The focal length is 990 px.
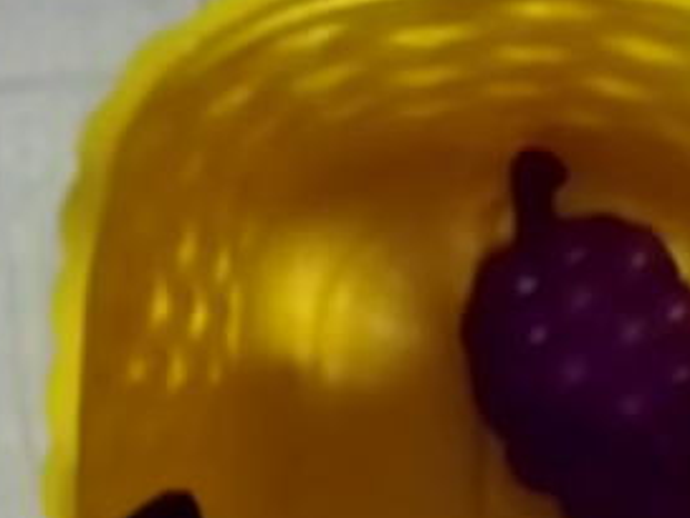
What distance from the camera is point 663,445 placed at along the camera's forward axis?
0.223 meters

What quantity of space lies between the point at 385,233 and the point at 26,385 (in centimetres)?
11.4

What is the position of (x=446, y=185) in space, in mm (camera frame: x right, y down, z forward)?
(27, -20, 262)

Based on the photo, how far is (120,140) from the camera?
167 millimetres

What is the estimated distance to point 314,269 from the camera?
0.266 m

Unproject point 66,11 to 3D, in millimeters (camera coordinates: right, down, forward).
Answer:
(-87, -75, 286)

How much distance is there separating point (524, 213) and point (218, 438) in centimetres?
9.6

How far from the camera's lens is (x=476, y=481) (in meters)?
0.261

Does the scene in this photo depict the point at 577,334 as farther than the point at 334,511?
No

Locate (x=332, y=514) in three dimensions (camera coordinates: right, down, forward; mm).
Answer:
(-5, 69, 263)

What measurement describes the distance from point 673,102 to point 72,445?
15.1cm

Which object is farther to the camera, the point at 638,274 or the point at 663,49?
the point at 638,274

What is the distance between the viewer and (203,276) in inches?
8.64

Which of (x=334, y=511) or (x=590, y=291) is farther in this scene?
(x=334, y=511)

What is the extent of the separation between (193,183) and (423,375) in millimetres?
97

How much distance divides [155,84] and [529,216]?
116 millimetres

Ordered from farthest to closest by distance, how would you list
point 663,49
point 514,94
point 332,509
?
point 332,509, point 514,94, point 663,49

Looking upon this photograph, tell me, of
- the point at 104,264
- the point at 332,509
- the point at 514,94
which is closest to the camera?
the point at 104,264

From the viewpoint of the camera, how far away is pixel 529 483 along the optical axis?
24.5 cm

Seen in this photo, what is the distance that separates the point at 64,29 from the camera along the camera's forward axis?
0.285m

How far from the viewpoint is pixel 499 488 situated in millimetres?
260

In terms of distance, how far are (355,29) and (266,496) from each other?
0.134 metres

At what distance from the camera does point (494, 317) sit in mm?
242
